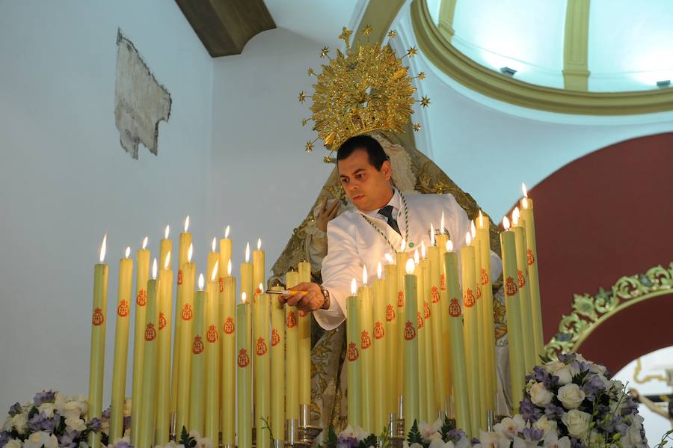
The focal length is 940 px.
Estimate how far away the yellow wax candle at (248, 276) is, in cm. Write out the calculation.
Edge pixels: (248, 242), (248, 303)
Actual span ≈ 18.1 cm
Span in pixels = 303 − 242 = 61 px
Distance = focal length × actual span / span in pixels = 940 × 18.1 / 61 = 278.9 cm
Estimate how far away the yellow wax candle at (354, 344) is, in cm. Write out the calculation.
Edge pixels: (353, 279), (354, 429)
Actual span ≈ 37.5 cm
Span in pixels = √((354 − 353)² + (429 − 279)²) = 150 px
Distance = focal length × actual span / span in pixels = 940 × 37.5 / 150 = 235.0 cm
